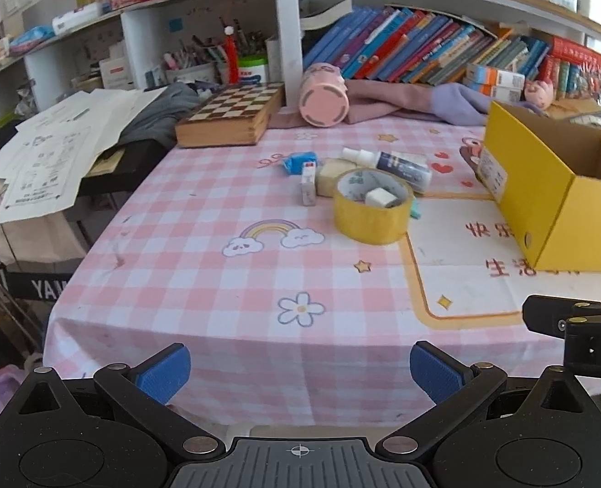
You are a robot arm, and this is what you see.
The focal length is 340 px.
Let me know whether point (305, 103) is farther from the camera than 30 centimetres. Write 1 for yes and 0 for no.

1

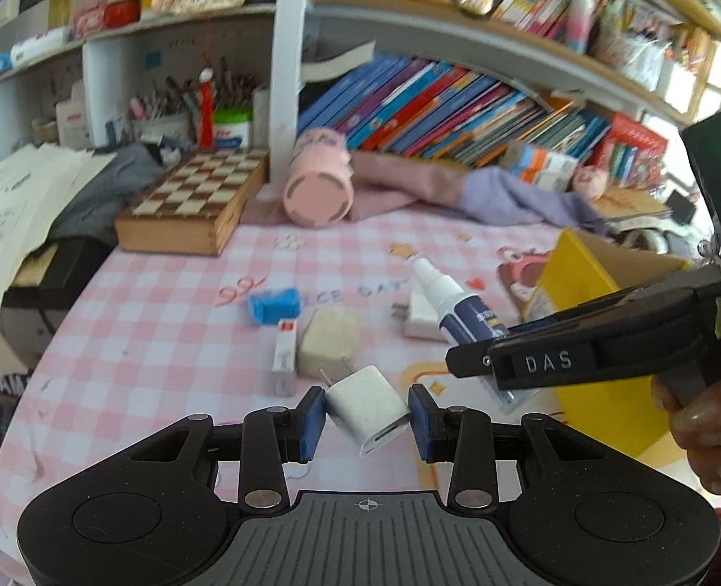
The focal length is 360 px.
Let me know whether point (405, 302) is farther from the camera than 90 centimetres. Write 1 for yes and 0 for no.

0

